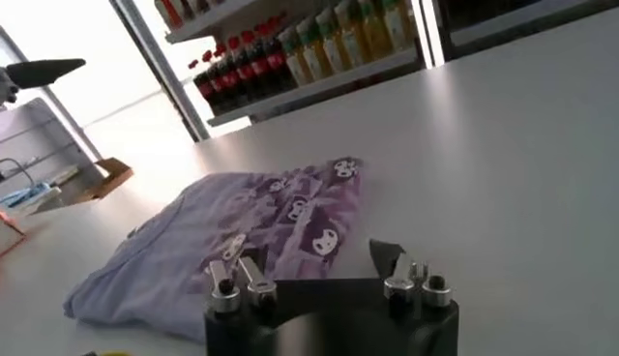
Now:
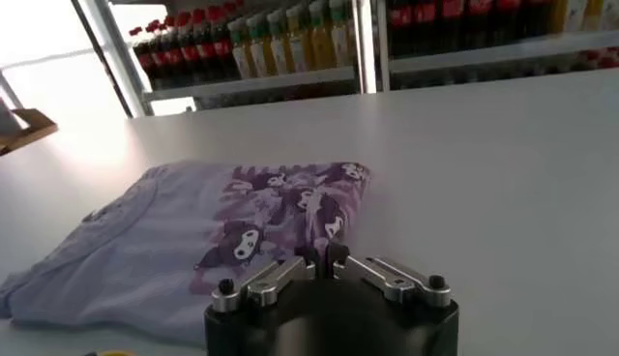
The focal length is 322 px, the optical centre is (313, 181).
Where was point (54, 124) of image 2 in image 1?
[130, 168]
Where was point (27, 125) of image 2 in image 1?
[108, 173]
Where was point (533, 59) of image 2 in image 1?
out of view
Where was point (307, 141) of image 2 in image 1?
[413, 115]
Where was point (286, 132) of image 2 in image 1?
[384, 112]
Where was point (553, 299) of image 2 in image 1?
out of view
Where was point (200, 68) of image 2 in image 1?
[257, 85]
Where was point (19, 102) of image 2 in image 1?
[99, 153]
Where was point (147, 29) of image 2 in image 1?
[203, 60]
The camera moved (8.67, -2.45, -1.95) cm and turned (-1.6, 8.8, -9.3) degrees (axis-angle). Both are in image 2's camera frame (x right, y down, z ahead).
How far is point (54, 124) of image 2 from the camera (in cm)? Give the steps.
Match in image 1: (130, 168)
Lens distortion: small
Corrected for the turn = (130, 168) rotated by (1.6, -8.8, 9.3) degrees = (63, 120)
Shift in x = 63 - 54 = 9 px, too small to triangulate
Depth ~ 235.0 cm
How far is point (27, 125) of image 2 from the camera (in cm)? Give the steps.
Match in image 1: (108, 173)
Lens distortion: small
Corrected for the turn = (108, 173) rotated by (1.6, -8.8, 9.3) degrees = (35, 121)
Shift in x = 35 - 27 = 8 px, too small to triangulate
Depth ~ 246.5 cm
